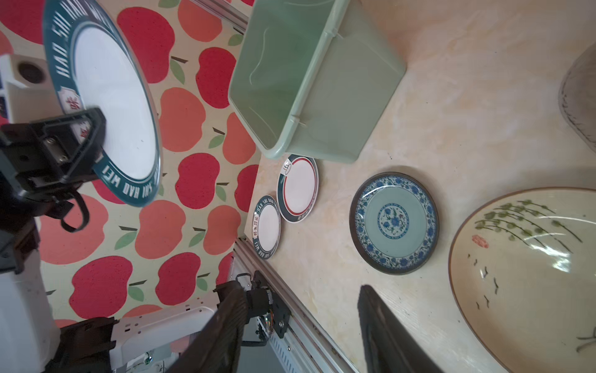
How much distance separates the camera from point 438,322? 0.278 metres
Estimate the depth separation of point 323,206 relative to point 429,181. 0.168 metres
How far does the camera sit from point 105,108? 0.214 metres
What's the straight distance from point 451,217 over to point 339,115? 0.209 metres
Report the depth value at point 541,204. 0.212 metres
